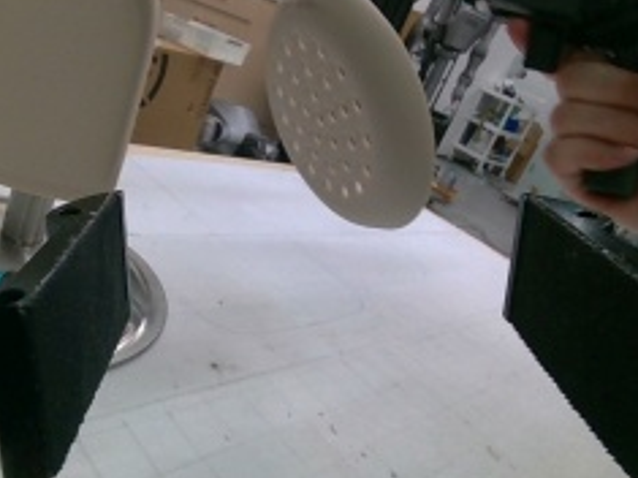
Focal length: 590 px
I'd like the distance from the camera to the spot at pixel column 595, row 66.
A) 0.45 metres
B) 0.29 metres
Answer: B
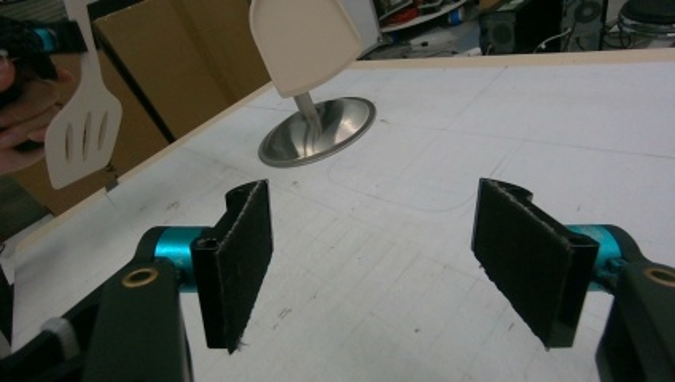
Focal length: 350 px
I'd like the distance from the camera to the spot at pixel column 62, row 27.
A) 0.09 metres
B) 0.27 metres
C) 0.16 metres
D) 0.05 metres
Answer: B
